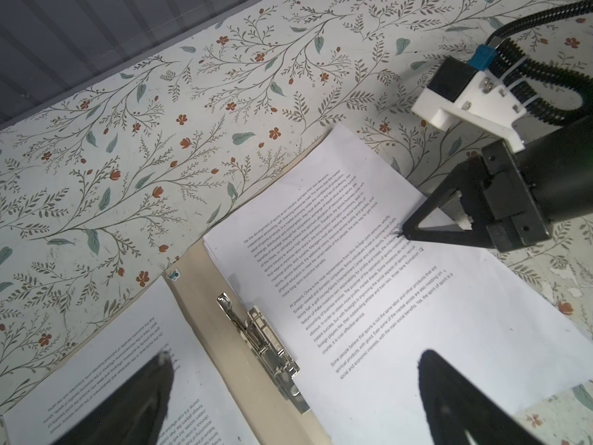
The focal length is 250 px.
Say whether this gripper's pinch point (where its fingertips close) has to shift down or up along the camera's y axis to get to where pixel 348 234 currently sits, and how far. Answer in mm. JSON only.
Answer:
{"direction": "up", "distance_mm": 39}

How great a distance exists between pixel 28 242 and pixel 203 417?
31.9 cm

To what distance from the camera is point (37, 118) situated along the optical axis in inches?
15.57

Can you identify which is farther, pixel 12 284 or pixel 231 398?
pixel 12 284

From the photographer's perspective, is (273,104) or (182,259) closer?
(182,259)

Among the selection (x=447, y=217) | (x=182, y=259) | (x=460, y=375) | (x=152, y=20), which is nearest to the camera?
(x=460, y=375)

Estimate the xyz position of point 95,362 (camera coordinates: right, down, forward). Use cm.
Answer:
(-22.2, 14.5, 27.4)

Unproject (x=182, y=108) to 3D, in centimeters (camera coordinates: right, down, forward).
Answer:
(-16.9, -15.7, 36.8)

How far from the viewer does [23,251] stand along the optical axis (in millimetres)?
327

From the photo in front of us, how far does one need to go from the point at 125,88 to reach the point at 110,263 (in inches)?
10.35

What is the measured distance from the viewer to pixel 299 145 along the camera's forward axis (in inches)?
12.85

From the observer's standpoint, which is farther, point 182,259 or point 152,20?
point 152,20

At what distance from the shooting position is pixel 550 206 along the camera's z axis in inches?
6.50

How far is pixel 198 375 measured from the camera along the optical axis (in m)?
0.26

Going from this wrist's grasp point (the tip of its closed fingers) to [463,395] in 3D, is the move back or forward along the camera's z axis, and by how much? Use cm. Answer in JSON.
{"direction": "back", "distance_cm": 2.2}

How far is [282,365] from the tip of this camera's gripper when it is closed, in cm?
16.5

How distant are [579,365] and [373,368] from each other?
0.596 ft

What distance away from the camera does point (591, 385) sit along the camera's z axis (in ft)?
0.73

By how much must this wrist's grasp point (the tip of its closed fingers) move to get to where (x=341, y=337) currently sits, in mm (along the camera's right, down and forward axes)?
(46, 57, 157)

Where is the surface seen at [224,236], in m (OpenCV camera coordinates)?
(-0.086, 0.016, 0.297)

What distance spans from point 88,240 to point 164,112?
7.72 inches

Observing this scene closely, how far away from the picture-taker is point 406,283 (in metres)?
0.26

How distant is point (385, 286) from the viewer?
0.26 m

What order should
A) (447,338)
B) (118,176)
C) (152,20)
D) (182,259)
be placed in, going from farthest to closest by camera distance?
(152,20) > (118,176) > (182,259) > (447,338)

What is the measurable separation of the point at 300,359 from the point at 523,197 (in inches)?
8.66

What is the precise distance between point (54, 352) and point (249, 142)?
0.33 meters

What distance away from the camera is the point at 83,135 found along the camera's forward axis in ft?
1.23
